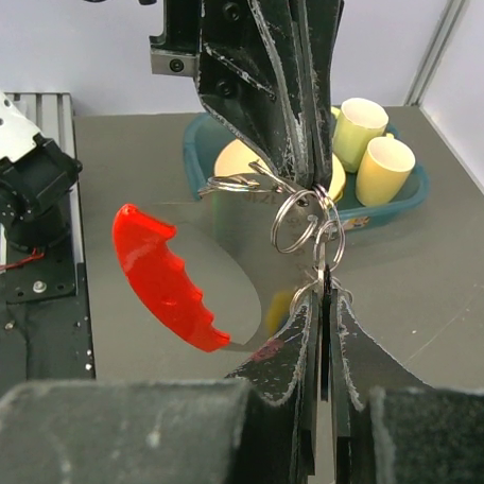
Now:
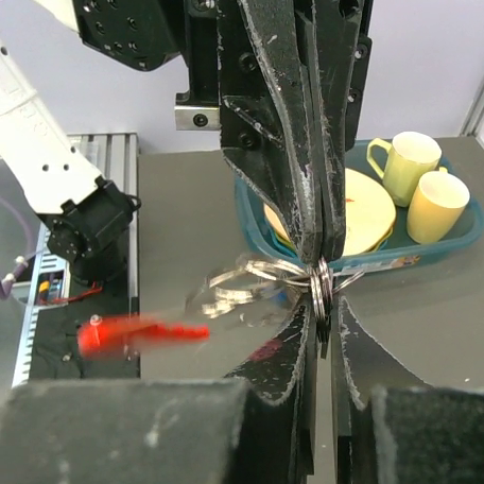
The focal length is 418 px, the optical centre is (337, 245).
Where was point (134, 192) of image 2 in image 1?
[72, 155]
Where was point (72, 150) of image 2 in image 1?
[6, 103]
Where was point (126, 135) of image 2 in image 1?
[58, 95]
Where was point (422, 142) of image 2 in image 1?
[370, 108]
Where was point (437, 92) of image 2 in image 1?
[383, 62]
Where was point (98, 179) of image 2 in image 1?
[36, 137]
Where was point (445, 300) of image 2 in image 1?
[393, 260]
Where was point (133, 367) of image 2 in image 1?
[84, 334]
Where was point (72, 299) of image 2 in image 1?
[10, 266]
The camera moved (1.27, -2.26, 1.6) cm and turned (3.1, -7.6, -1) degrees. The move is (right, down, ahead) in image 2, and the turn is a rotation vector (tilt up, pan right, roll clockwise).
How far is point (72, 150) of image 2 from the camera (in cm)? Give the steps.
Match in image 1: (6, 103)
Lens distortion: too large to triangulate
Depth ≈ 43.8 cm
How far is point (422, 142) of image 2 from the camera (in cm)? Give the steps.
Match in image 1: (370, 108)
Lens distortion: small
With the camera's turn undone = (370, 108) rotated by (-3.1, 7.6, 1) degrees = (428, 131)
Disparity in y = 131 - 142 = -11 px
Pixels from centre = 131 - 245 = -114 px
Depth = (focal length × move down - pixels from centre × move ahead) / disparity = (418 × (-2.26) - (-114) × 1.6) / (-11) = (-944.68 - (-182.4)) / (-11) = -762.28 / (-11) = 69.3 cm
